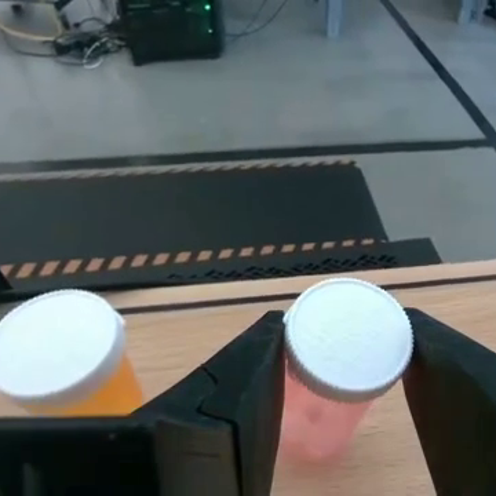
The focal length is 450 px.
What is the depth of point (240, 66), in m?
2.362
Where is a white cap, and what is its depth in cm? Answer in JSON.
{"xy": [346, 323], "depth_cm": 8.9}
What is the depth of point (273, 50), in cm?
251.0
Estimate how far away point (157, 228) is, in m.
1.512
